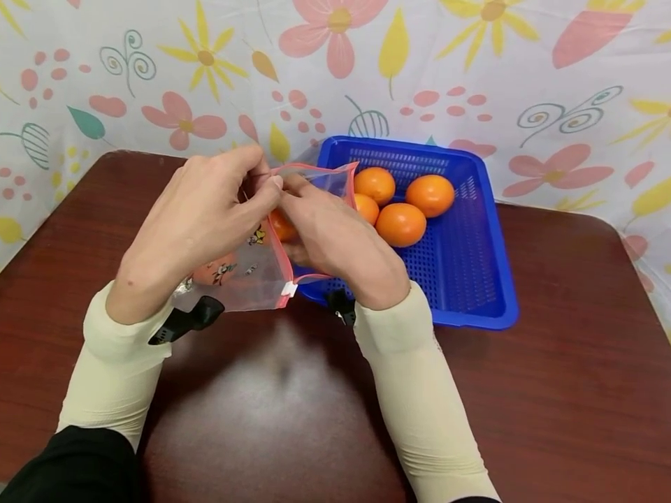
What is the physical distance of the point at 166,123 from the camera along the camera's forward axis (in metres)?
0.574

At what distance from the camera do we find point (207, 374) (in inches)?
16.24

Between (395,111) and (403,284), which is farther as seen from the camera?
(395,111)

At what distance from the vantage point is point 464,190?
578 mm

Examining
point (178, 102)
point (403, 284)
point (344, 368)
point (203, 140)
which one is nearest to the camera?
point (403, 284)

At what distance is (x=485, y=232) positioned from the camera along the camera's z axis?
19.44 inches

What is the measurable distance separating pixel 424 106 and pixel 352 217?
12.42 inches

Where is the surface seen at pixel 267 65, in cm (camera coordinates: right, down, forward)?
(-9.5, -29.0, 45.6)

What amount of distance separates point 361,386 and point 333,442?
8.1cm

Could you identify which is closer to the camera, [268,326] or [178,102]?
[268,326]

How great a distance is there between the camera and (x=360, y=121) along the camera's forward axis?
1.826ft

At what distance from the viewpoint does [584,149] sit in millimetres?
547

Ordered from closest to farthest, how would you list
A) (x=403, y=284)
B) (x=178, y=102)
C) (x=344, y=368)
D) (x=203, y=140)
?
1. (x=403, y=284)
2. (x=344, y=368)
3. (x=178, y=102)
4. (x=203, y=140)

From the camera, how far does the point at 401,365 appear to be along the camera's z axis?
0.316 meters

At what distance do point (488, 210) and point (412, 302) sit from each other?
27.9 centimetres

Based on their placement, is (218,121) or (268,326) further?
(218,121)

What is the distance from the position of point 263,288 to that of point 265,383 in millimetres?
194

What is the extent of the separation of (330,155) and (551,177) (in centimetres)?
36.9

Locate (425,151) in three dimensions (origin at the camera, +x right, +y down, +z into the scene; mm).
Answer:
(151, -190, 593)

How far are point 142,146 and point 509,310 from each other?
706 mm

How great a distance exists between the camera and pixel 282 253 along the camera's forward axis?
287mm

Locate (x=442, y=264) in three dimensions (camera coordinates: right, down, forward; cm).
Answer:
(16.7, 2.4, 55.8)

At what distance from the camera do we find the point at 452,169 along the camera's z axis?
597 millimetres
